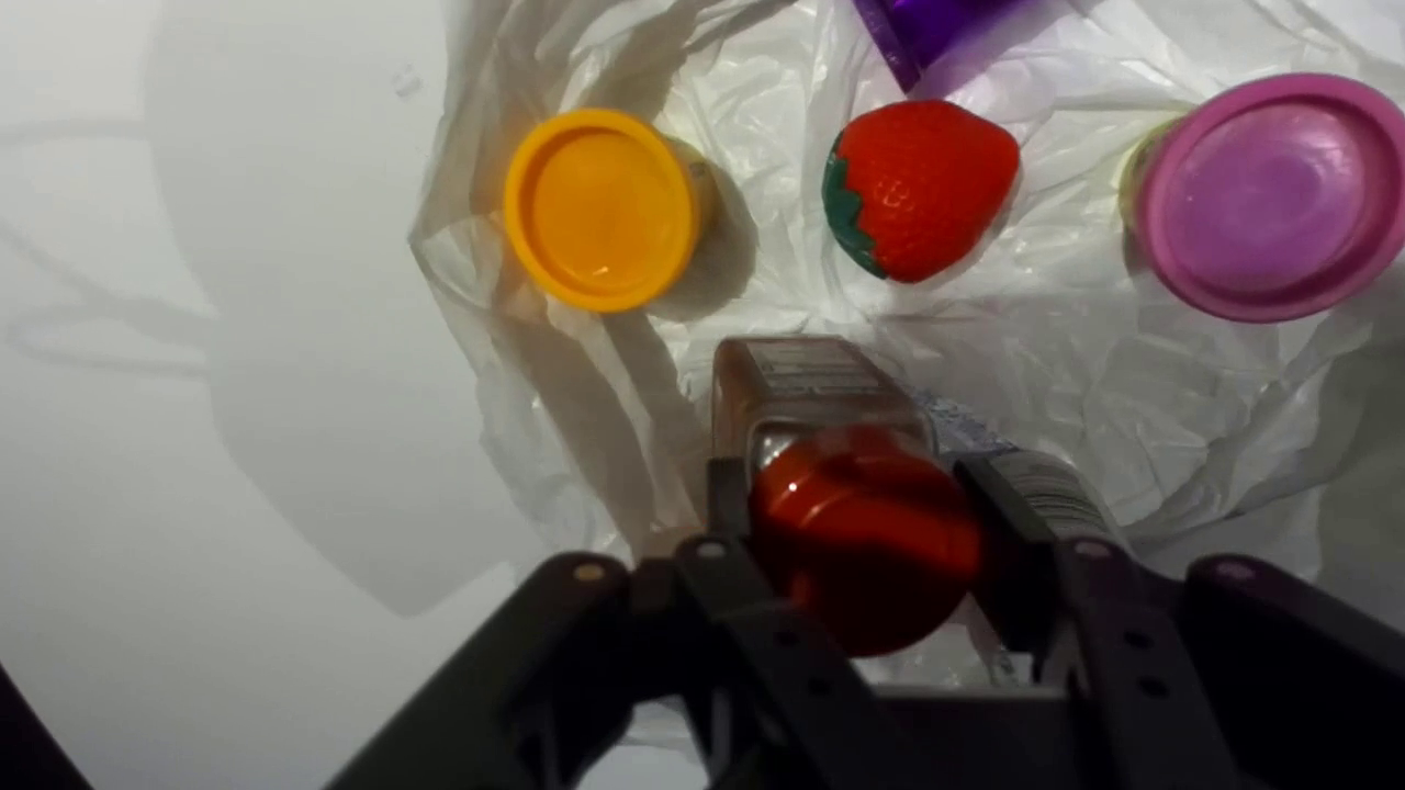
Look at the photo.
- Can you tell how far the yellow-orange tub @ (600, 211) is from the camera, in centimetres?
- 20.7 centimetres.
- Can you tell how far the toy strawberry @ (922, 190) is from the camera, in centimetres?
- 19.8 centimetres.
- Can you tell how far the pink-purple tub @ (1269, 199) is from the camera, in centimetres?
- 17.2 centimetres.
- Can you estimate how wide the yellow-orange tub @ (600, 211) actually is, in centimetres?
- 5.2 centimetres.
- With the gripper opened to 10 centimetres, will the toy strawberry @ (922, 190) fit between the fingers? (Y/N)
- Y.
